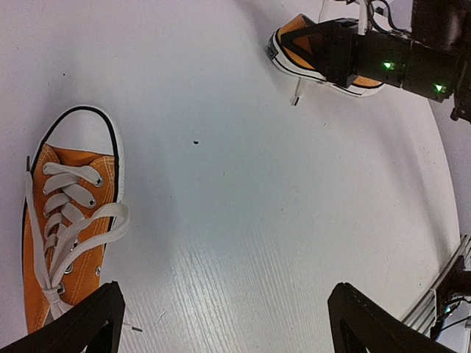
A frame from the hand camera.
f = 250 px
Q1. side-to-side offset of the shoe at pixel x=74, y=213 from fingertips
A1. left: 4.3 inches

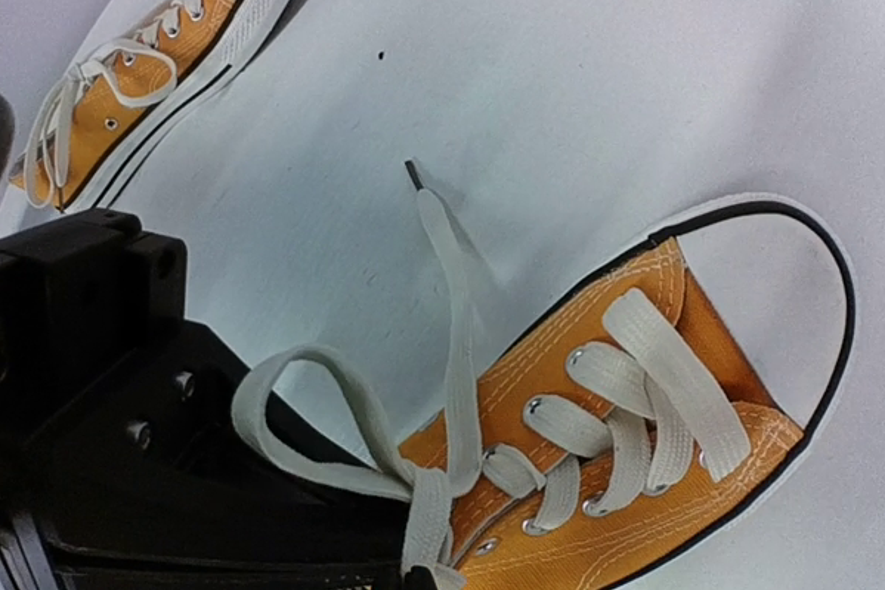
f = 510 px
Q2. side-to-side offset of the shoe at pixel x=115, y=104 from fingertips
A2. left: 7.0 inches

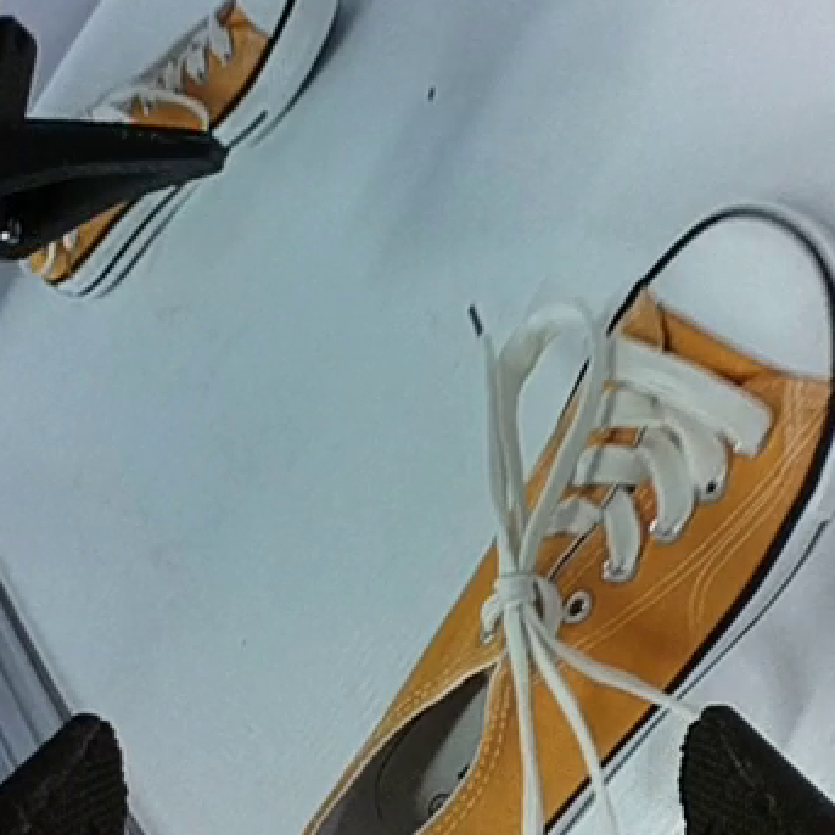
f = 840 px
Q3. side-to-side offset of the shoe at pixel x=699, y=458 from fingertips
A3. right: 3.1 inches

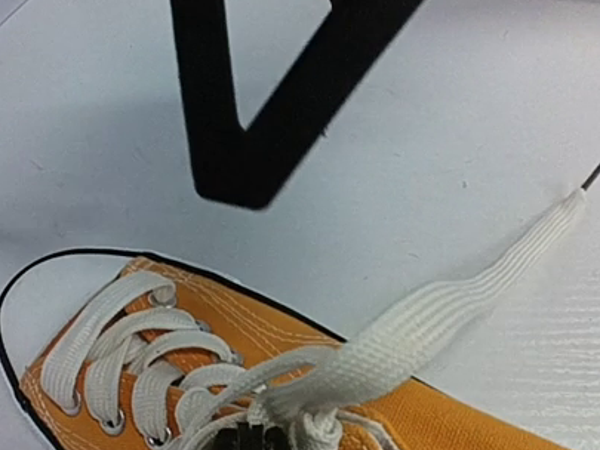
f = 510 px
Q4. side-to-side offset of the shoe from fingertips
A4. left: 1.1 inches

